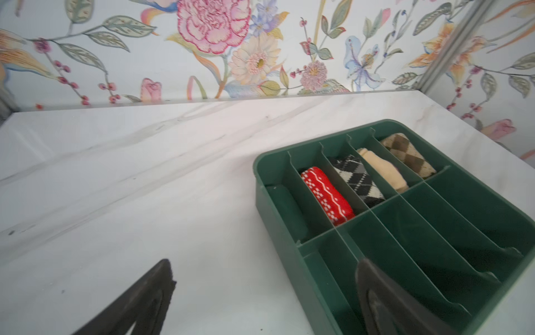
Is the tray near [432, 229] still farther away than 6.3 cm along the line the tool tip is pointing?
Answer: Yep
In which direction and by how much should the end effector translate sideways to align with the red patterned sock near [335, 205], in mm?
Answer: 97 mm right, more or less.
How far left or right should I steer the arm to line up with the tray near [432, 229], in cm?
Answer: Close to 21.8 cm right.
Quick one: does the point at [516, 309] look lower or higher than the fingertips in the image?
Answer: The point at [516, 309] is lower in the image.
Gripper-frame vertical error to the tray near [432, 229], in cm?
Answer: Move the gripper 9.3 cm down.
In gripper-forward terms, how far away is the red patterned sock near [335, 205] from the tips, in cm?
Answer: Around 14.0 cm forward.
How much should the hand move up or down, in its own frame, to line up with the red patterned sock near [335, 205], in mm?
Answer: Move the gripper 73 mm down.
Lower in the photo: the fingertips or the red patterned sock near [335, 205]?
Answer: The fingertips are lower in the photo.
